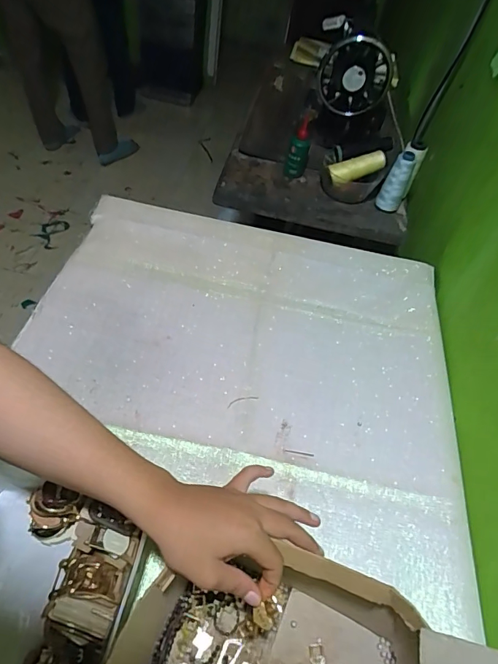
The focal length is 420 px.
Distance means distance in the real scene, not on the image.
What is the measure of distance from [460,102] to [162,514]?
0.92m

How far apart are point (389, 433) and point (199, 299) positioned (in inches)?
13.01

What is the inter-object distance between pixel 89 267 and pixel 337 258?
417mm

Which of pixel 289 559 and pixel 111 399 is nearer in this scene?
pixel 289 559

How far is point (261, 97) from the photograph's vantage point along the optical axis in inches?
43.48

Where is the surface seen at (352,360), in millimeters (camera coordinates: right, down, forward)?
(148, 41, 613)

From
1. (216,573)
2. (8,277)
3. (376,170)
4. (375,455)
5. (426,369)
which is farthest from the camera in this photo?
(8,277)

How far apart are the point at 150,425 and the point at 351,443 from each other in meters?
0.25

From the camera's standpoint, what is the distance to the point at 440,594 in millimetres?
438

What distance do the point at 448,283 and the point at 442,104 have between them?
16.64 inches

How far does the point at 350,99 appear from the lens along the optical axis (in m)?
0.84

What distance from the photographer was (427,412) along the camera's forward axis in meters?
0.57

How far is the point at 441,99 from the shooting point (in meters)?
0.86

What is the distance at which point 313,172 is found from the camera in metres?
0.89

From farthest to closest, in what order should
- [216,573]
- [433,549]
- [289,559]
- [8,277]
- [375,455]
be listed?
[8,277] → [375,455] → [433,549] → [289,559] → [216,573]

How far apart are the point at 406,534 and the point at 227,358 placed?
30.1 cm

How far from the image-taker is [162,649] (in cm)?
36.5

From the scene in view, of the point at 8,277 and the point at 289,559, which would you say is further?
the point at 8,277

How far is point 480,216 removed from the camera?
65.4 cm

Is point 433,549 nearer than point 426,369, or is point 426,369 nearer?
point 433,549

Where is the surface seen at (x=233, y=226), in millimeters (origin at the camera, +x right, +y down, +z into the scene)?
(-29, -190, 752)

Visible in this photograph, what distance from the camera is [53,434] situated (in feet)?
1.03

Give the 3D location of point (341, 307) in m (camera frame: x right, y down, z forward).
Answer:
(0.145, -0.039, 0.676)
